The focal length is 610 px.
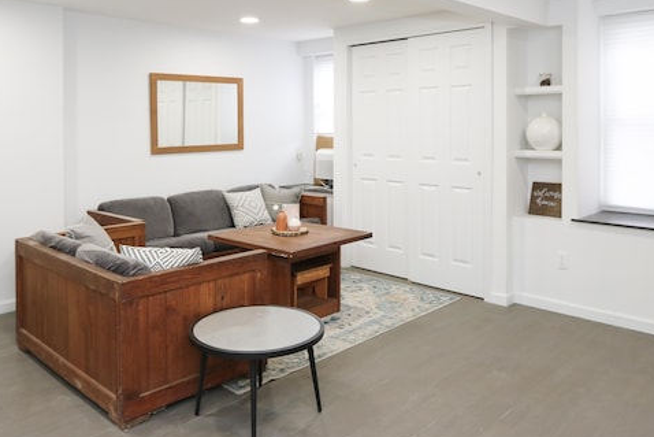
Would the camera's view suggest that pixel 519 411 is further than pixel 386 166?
No

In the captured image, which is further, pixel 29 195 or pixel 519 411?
pixel 29 195

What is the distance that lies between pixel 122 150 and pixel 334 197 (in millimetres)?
1997

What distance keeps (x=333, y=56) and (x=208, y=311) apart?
151 inches

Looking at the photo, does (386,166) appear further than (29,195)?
Yes

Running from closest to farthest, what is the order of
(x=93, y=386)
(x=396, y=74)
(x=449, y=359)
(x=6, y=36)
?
(x=93, y=386) < (x=449, y=359) < (x=6, y=36) < (x=396, y=74)

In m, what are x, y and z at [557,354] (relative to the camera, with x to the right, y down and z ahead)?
(1.39, 0.82, 3.73)

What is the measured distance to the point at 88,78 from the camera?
501 centimetres

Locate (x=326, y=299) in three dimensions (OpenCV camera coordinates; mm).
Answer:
(-5, 591, 4500)

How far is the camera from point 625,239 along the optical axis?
4.15 meters

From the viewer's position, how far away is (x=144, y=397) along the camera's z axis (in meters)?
2.87

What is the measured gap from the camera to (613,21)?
174 inches

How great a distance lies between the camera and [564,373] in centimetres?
345

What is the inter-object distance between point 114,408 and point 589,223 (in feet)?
10.8

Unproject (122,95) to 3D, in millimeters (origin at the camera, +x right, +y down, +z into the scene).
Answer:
(-1772, -1067, 5240)

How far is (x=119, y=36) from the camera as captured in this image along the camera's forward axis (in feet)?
16.9

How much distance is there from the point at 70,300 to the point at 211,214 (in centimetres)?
250

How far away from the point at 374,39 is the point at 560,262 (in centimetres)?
245

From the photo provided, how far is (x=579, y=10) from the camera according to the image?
4.24m

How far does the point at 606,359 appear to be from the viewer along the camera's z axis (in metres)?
3.65

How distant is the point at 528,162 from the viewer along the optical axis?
4.82 m

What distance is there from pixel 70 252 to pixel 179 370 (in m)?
0.93

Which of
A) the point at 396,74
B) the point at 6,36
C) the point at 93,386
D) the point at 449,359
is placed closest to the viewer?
the point at 93,386
